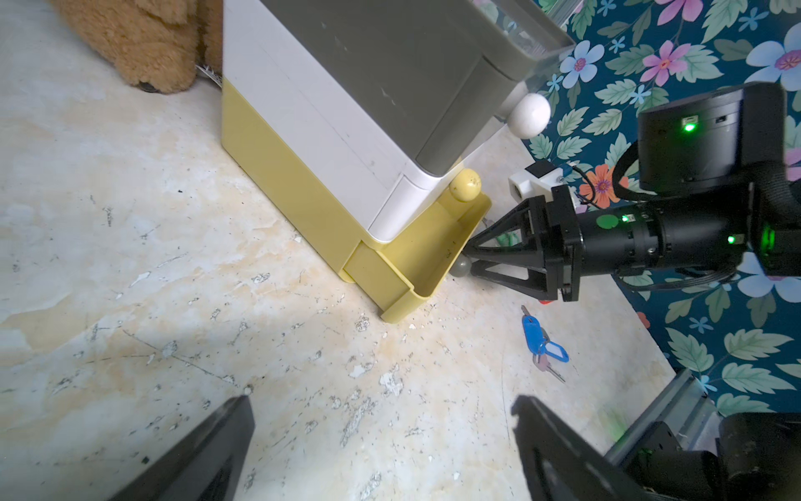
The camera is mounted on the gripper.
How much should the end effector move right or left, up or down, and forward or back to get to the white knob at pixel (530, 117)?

Go 10.2 cm right, 7.9 cm up and 15.6 cm forward.

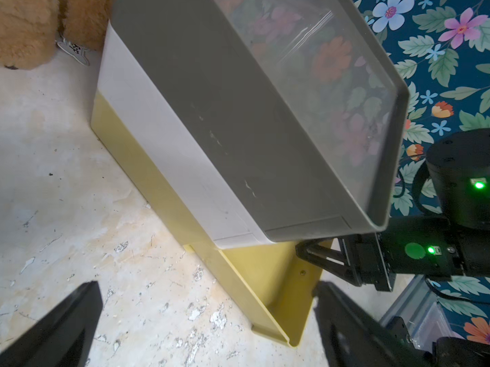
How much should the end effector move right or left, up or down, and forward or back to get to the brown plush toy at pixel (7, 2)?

Go 16.1 cm left, 11.5 cm up and 15.2 cm forward.

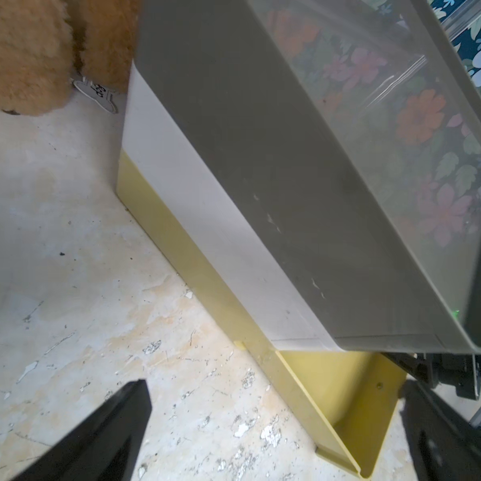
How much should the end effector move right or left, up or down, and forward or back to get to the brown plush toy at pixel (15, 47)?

Go 17.1 cm left, 11.6 cm up and 14.5 cm forward.

